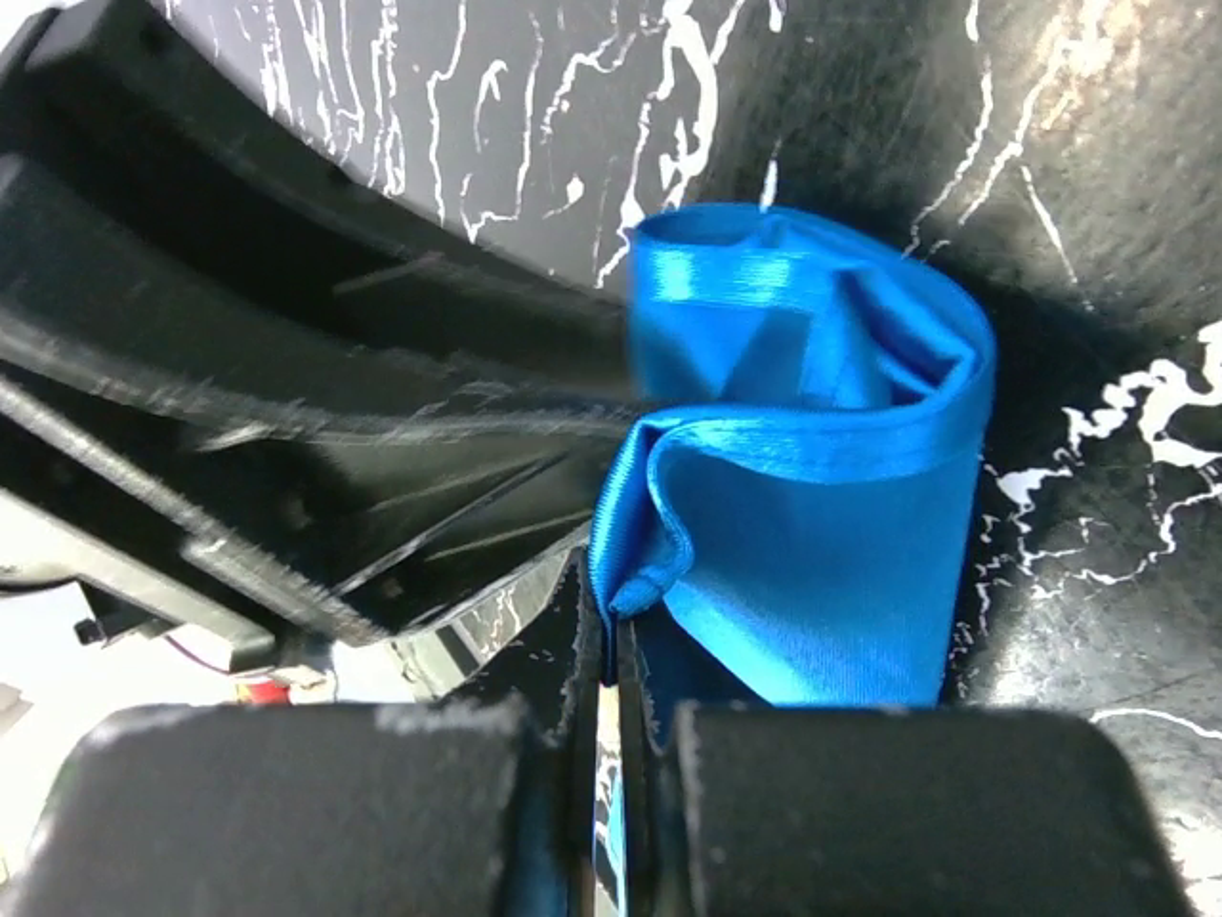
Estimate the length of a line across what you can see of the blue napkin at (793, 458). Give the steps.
Real span ≈ 5.6 cm
Edges: (631, 435), (975, 484)
Span in pixels = √((975 − 631)² + (484 − 435)²) = 347 px
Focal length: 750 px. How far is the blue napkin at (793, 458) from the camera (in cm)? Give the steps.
Distance = focal length × real span ÷ span in pixels = 750 × 5.6 ÷ 347 = 12.1 cm
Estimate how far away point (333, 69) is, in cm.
25.4
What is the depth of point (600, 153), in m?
0.167
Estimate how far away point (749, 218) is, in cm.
12.6
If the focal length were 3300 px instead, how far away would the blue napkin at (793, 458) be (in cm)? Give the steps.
Distance = focal length × real span ÷ span in pixels = 3300 × 5.6 ÷ 347 = 53.3 cm
